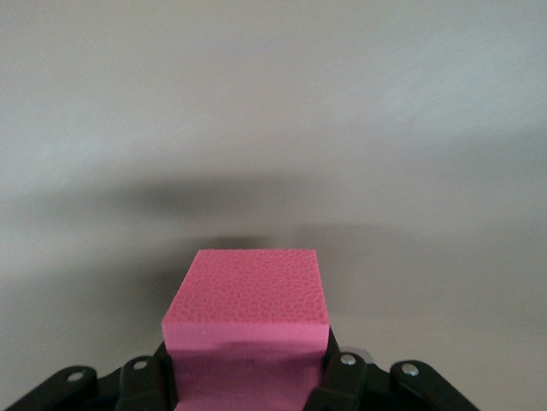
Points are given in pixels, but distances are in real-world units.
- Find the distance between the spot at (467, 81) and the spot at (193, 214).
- I get 21.3 centimetres.
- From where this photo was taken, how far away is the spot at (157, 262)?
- It's roughly 26.4 centimetres from the lens.
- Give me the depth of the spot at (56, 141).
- Roughly 25.3 centimetres from the viewpoint.
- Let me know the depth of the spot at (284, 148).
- Close to 23.8 centimetres.
